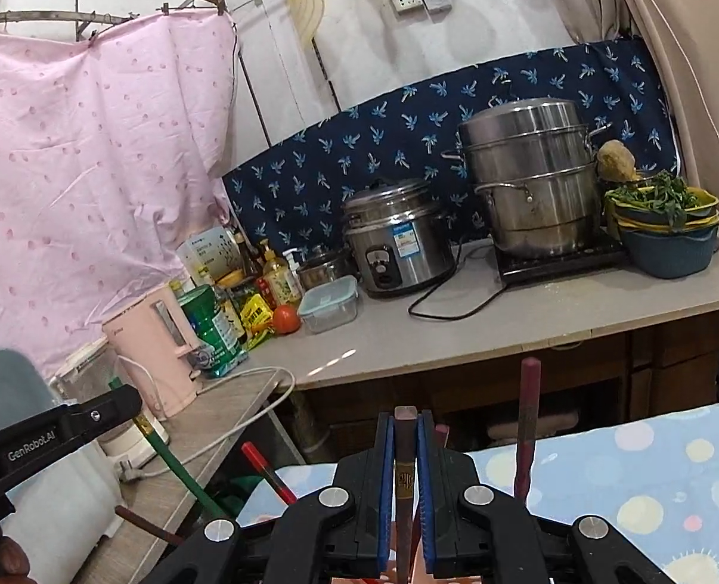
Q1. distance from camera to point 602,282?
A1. about 60.3cm

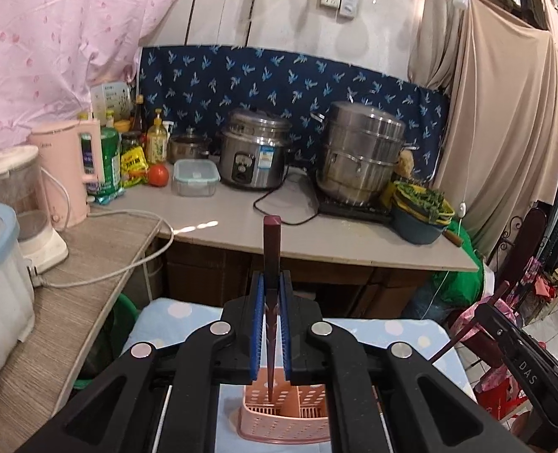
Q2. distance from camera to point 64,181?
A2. about 42.8cm

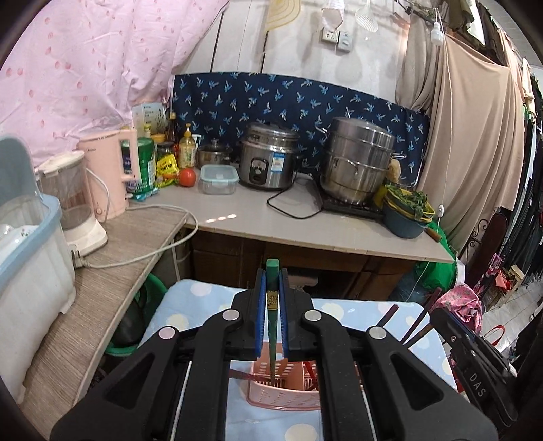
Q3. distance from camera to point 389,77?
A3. about 88.3cm

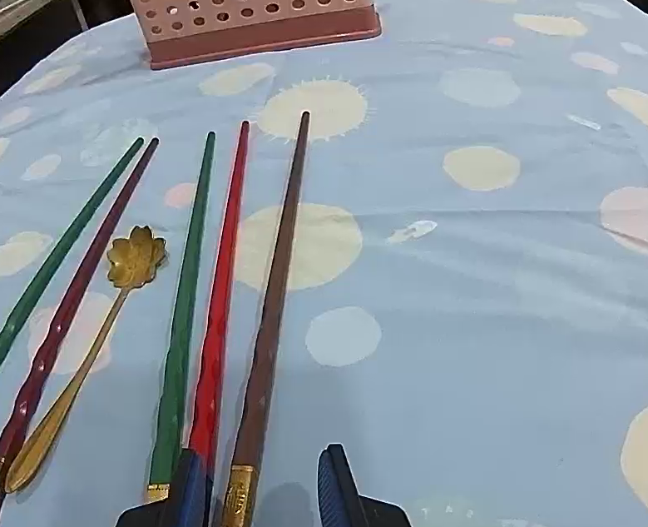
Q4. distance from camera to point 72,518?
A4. about 12.8cm

